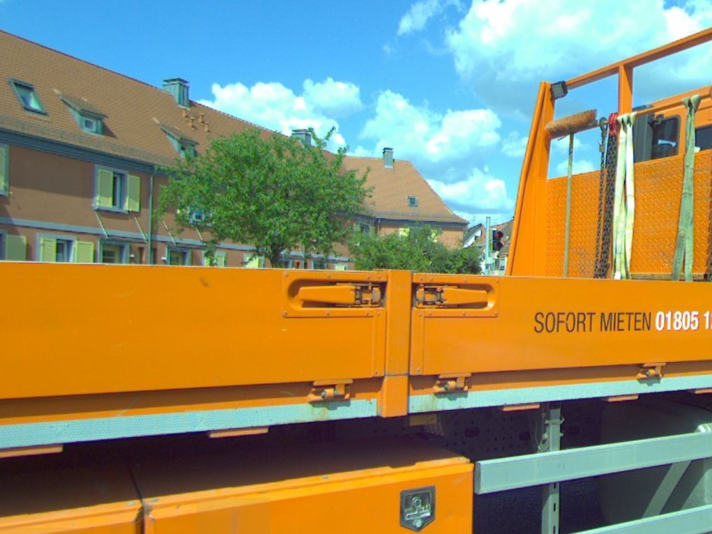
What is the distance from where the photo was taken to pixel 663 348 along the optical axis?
249 centimetres

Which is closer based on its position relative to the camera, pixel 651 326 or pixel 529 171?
pixel 651 326

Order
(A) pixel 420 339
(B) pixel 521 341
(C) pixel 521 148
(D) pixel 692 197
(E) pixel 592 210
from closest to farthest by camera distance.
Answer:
(A) pixel 420 339, (B) pixel 521 341, (D) pixel 692 197, (E) pixel 592 210, (C) pixel 521 148

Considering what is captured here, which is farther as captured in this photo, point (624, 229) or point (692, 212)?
point (624, 229)

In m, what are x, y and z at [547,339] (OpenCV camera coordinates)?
(0.65, 0.24, 2.26)

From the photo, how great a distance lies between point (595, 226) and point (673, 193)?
77 cm

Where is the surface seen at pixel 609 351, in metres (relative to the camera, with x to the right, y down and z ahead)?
(0.92, 0.29, 2.37)

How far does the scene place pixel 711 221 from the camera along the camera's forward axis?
370cm

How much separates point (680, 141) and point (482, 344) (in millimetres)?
2503

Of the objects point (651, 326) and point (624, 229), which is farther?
point (624, 229)

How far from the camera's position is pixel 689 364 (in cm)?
255

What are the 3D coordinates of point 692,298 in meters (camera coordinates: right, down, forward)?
(1.33, 0.12, 2.54)

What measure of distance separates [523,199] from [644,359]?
9.58 ft

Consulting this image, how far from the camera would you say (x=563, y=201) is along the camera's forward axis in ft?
16.5

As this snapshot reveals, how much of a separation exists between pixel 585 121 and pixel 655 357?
2.65 m

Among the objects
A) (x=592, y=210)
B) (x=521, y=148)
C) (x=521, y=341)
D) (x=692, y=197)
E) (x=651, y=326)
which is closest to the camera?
(x=521, y=341)

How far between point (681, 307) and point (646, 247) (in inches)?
70.8

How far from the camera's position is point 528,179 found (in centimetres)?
524

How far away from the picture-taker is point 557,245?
5049 millimetres

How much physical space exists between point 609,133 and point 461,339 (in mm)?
2910

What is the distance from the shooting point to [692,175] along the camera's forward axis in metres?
3.83

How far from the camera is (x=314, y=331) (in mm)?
1879

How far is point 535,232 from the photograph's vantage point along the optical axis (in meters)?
5.24
